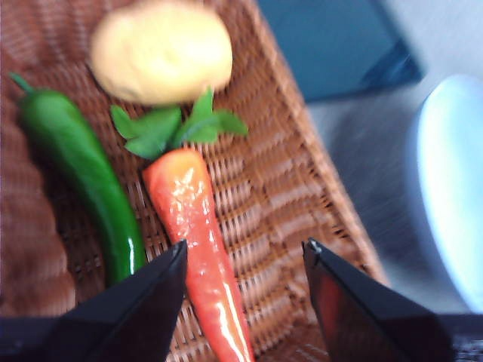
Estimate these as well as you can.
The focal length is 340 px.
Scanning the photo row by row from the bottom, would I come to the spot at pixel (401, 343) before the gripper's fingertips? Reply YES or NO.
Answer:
YES.
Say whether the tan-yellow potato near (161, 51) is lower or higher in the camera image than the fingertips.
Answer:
In the camera image, the tan-yellow potato near (161, 51) appears higher than the fingertips.
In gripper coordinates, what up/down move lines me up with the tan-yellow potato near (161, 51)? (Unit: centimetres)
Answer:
The up/down move of the end effector in its own frame that lines it up with the tan-yellow potato near (161, 51) is 7 cm up.
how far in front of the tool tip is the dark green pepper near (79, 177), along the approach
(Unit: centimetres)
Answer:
Around 7 cm forward.
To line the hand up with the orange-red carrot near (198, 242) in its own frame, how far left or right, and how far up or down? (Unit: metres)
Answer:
The sideways and vertical offset from the gripper's axis to the orange-red carrot near (198, 242) is 0.03 m to the left and 0.03 m down.
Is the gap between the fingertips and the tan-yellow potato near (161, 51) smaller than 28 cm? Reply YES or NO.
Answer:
YES
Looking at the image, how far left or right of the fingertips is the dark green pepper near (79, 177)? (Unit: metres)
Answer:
About 0.09 m to the left, I think.
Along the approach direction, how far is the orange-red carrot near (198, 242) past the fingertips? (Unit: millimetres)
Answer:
Looks like 63 mm.
